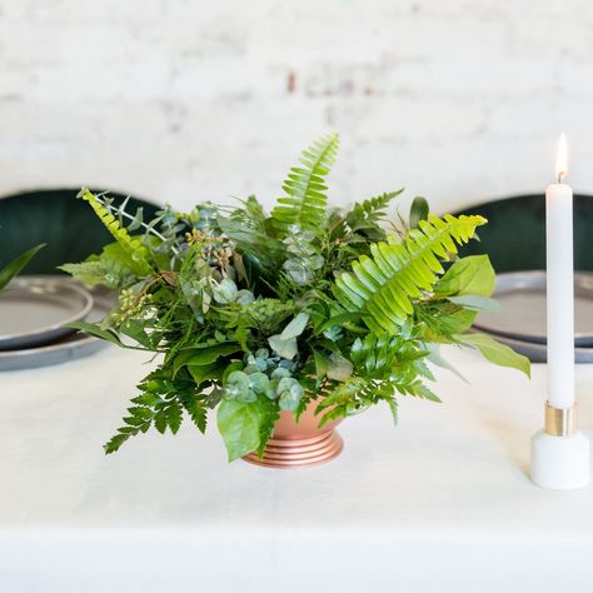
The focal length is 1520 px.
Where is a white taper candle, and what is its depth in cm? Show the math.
Pixel: (561, 288)
Edge pixels: (561, 138), (561, 405)
Span in pixels = 405 − 138 = 267 px
Actual span ≈ 24.4 cm
Distance from the camera = focal length × actual span ÷ span in pixels = 1520 × 24.4 ÷ 267 = 138.9 cm
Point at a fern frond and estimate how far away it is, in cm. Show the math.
Pixel: (402, 272)
Edge pixels: (348, 310), (476, 215)
Span in pixels = √((476 − 348)² + (310 − 215)²) = 159 px
Actual span ≈ 14.2 cm
Distance from the camera = focal length × actual span ÷ span in pixels = 1520 × 14.2 ÷ 159 = 135.7 cm
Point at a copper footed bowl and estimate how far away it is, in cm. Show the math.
Pixel: (300, 442)
Edge pixels: (243, 458), (340, 420)
Span in pixels = √((340 − 243)² + (458 − 420)²) = 104 px
Actual span ≈ 10.1 cm
Distance from the camera = focal length × actual span ÷ span in pixels = 1520 × 10.1 ÷ 104 = 147.6 cm
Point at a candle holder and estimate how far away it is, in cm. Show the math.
Pixel: (559, 452)
Edge pixels: (559, 408), (561, 489)
Span in pixels = √((561 − 559)² + (489 − 408)²) = 81 px
Actual span ≈ 7.6 cm
Distance from the camera = focal length × actual span ÷ span in pixels = 1520 × 7.6 ÷ 81 = 142.6 cm
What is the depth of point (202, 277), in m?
1.41
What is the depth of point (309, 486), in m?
1.44
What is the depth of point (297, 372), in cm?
141.0
